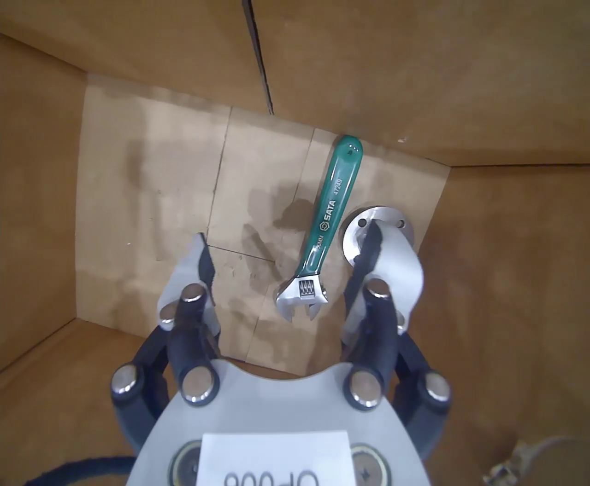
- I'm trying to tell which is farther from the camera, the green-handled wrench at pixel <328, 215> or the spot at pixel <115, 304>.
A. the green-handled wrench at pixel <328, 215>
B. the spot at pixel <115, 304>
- B.
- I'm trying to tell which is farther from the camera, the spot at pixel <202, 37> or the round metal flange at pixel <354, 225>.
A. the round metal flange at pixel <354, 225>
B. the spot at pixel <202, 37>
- A.
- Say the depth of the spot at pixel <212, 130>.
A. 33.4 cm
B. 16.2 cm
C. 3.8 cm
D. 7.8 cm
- B.
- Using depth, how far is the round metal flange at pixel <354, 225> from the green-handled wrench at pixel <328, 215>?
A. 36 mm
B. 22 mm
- B.
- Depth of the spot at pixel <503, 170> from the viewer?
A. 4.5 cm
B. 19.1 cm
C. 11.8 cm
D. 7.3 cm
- C.
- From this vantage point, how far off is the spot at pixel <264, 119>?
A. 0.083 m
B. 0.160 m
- B.
